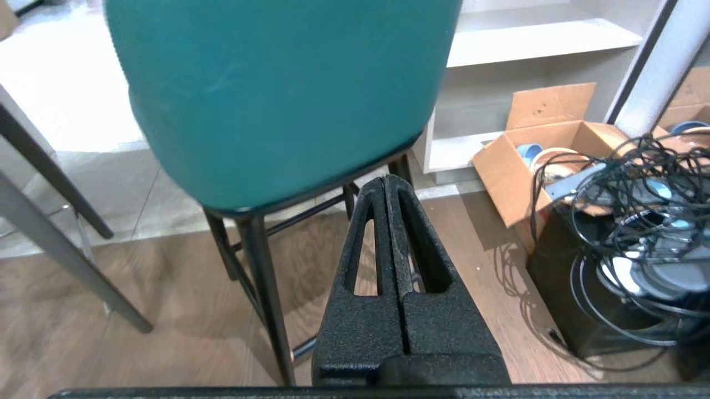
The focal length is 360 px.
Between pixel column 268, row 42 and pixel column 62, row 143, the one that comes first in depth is pixel column 268, row 42.
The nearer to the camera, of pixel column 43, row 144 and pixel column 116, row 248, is pixel column 116, row 248.
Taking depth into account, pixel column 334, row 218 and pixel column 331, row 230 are 2 inches apart.
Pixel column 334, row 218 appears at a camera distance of 47 inches.
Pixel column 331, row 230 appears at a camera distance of 45 inches.
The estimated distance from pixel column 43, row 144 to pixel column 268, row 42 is 68 inches.
